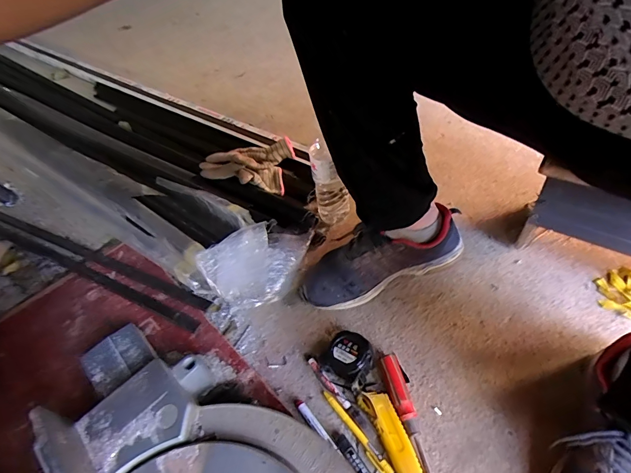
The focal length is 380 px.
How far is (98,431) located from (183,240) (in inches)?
11.22

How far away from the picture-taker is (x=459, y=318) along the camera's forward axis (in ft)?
1.903

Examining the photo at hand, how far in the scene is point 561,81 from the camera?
1.030 feet

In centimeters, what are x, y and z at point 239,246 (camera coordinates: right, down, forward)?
(-12.1, 1.6, 59.9)

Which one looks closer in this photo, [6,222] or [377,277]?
[377,277]

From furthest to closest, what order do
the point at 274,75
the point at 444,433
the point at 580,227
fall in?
the point at 274,75, the point at 580,227, the point at 444,433

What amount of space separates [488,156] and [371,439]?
63.1 centimetres

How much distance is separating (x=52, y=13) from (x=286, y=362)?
1.620 ft

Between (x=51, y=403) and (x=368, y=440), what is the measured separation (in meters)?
0.442

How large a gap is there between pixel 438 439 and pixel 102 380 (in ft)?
1.435

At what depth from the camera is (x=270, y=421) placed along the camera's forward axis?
0.428 meters

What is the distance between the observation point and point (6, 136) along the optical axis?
946mm

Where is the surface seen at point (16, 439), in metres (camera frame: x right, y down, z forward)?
(-0.392, 0.266, 0.495)

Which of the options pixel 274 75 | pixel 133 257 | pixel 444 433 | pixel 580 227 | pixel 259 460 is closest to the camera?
pixel 259 460

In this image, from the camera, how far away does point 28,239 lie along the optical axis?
0.785 m

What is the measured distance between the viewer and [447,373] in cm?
52.8

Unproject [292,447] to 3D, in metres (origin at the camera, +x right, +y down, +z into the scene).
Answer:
(-0.025, 0.227, 0.407)

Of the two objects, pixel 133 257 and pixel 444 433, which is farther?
pixel 133 257

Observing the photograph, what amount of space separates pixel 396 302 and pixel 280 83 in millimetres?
801

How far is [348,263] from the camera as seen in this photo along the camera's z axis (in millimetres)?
600

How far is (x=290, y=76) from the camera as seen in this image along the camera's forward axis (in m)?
1.133

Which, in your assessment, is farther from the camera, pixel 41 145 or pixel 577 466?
pixel 41 145

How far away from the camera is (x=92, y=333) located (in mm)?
596
